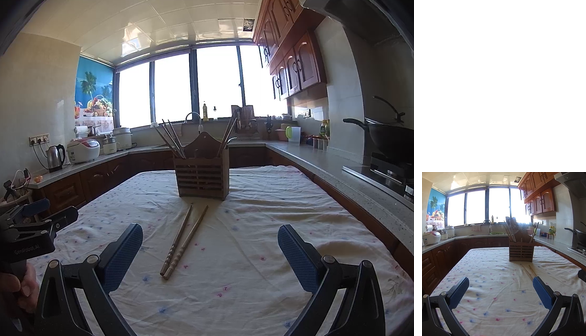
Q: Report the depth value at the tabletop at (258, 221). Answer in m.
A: 0.32 m
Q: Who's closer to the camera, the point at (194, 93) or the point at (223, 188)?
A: The point at (223, 188)
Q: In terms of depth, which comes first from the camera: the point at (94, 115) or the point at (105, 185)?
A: The point at (105, 185)
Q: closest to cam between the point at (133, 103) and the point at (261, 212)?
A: The point at (261, 212)
